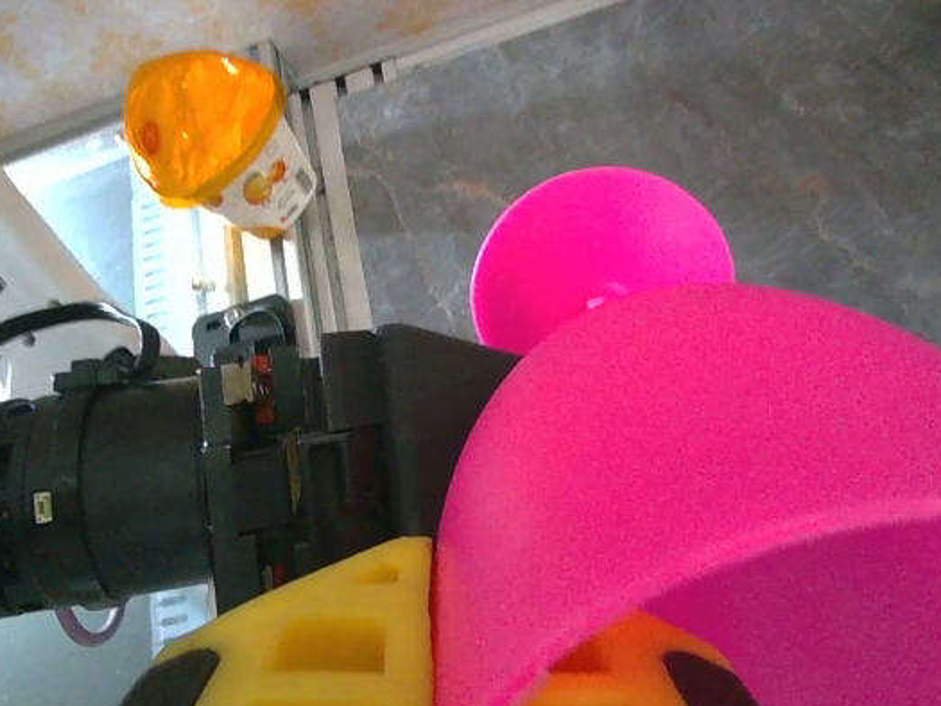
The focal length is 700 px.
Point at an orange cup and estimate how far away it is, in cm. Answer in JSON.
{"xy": [207, 137], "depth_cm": 39.1}
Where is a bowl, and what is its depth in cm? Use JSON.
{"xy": [753, 475], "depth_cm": 5.8}
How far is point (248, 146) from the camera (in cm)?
38.7
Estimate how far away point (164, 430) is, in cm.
16.5
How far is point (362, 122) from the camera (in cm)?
49.3
